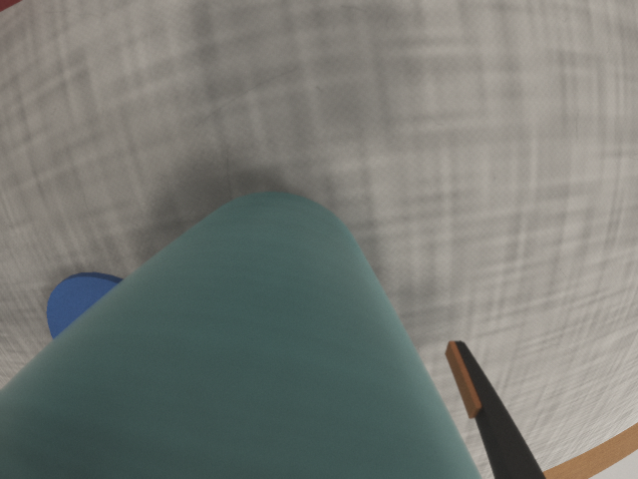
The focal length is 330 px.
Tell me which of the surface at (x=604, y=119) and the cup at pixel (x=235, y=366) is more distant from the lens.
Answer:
The surface at (x=604, y=119).
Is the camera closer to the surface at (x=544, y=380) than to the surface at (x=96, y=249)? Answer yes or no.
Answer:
No.
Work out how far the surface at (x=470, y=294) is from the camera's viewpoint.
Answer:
122 millimeters.
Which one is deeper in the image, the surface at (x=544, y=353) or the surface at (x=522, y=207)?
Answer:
The surface at (x=544, y=353).
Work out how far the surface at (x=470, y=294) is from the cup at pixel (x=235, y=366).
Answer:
118 millimeters.
